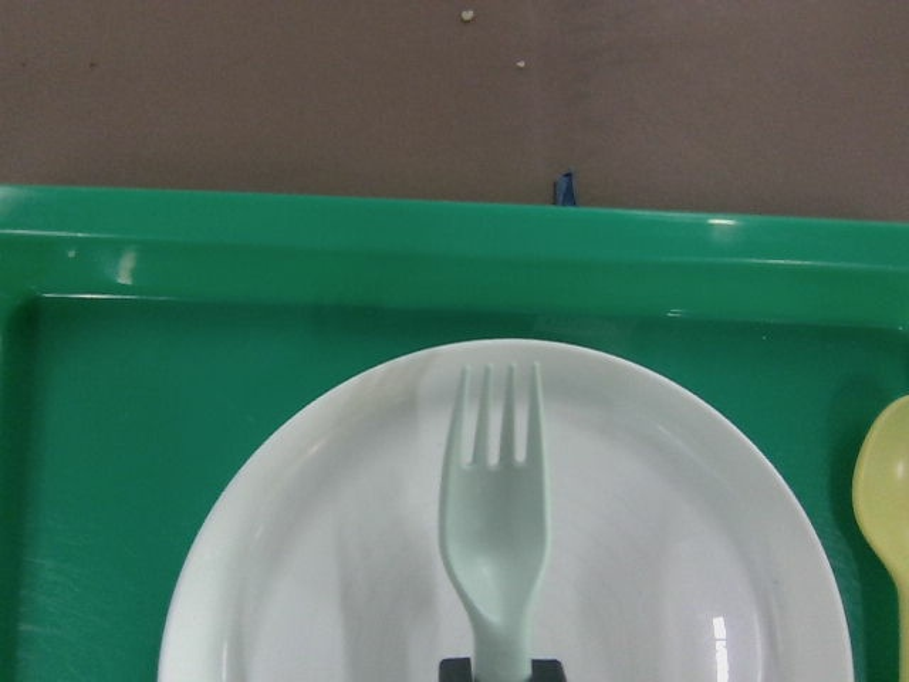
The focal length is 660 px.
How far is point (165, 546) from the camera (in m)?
0.195
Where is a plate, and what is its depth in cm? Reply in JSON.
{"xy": [283, 569], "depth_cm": 18.4}
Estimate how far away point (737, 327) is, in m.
0.208
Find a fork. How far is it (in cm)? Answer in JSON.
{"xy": [493, 527], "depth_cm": 17.9}
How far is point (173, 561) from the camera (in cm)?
19.5
